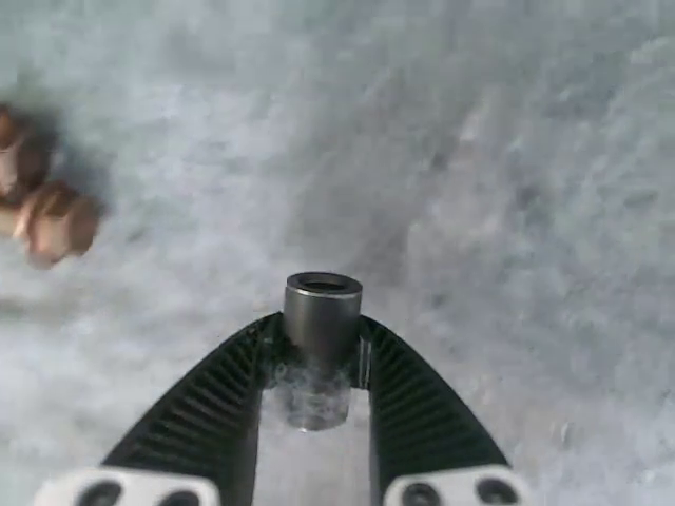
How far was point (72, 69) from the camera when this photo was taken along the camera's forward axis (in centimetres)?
11.0

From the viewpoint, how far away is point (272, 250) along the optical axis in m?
0.132

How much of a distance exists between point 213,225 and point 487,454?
0.286ft

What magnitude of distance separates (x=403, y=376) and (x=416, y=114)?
6.0 centimetres

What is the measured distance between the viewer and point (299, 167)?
0.119 meters

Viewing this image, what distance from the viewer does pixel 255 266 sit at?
0.135 m

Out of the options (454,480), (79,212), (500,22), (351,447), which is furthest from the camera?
(351,447)

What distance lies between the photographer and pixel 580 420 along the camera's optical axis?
16.3cm

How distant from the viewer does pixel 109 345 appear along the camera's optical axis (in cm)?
15.4

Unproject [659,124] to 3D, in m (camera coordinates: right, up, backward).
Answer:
(0.072, 0.030, -0.109)

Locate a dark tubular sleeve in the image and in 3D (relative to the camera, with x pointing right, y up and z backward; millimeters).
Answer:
[322, 310], at (-6, -13, -110)

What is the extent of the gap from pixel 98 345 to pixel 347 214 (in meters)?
0.095

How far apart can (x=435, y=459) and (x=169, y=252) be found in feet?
0.297

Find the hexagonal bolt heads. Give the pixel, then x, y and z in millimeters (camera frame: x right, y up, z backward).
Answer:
(58,221), at (-70, 8, -116)

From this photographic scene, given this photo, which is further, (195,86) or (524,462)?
(524,462)

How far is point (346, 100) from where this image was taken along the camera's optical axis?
11.0 cm

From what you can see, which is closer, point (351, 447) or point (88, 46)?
point (88, 46)

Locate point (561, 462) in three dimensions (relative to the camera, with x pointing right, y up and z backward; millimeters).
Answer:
(79, -77, -175)

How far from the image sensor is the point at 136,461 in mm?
79
